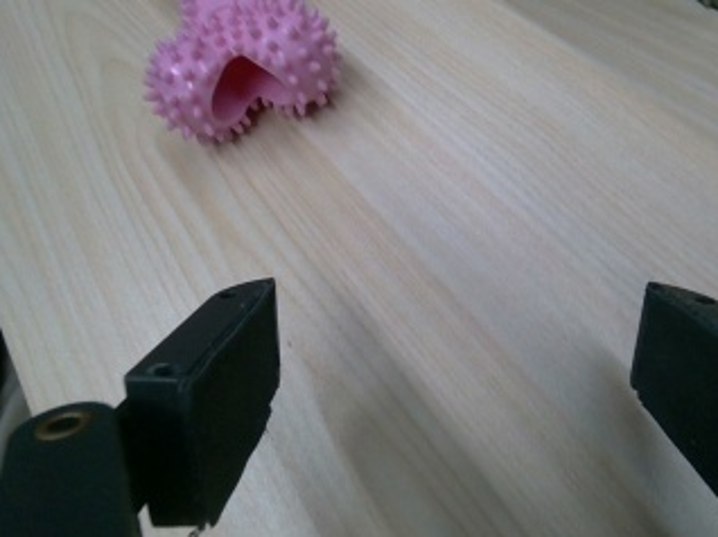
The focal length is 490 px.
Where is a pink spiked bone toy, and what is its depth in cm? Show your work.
Position in the image: (251, 55)
Opposite edges: (147, 71), (337, 71)
Apparent size = 337 − 147 = 190 px
Real size ≈ 5.4 cm
Depth = focal length × real size ÷ apparent size = 490 × 5.4 ÷ 190 = 13.9 cm
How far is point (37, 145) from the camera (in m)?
0.175
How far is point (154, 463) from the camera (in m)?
0.063
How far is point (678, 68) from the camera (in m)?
0.145
